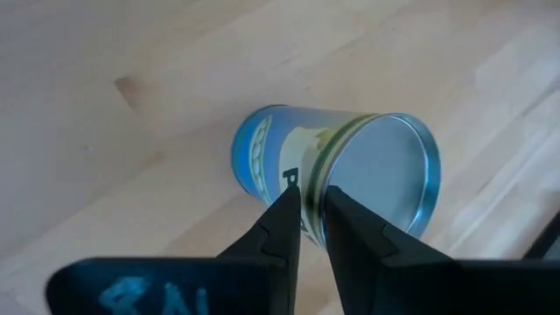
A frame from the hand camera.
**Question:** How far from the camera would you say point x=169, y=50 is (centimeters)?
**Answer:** 15.1

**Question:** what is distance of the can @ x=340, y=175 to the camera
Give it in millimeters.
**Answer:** 105

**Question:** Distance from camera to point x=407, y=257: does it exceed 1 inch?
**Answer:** yes

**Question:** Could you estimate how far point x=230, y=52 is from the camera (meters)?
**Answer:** 0.166

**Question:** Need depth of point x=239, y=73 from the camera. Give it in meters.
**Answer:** 0.171

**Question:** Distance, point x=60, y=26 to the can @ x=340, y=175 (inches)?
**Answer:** 5.5

